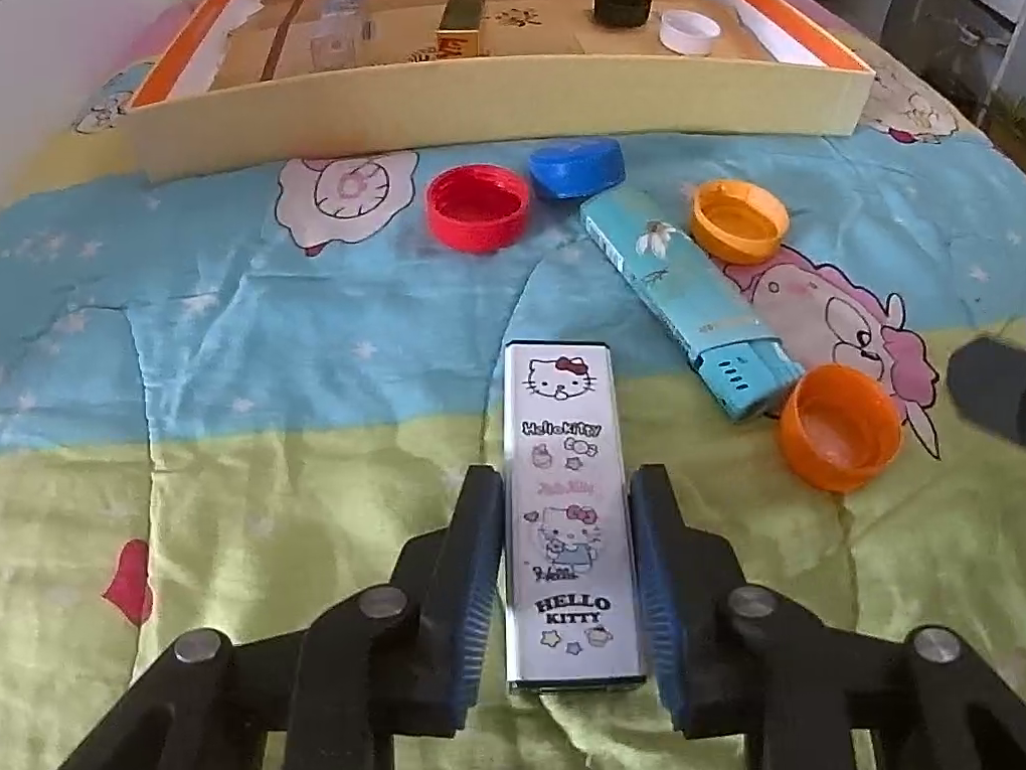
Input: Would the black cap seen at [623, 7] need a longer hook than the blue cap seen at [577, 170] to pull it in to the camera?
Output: yes
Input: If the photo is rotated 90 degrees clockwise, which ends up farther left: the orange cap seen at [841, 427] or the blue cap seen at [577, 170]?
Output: the orange cap
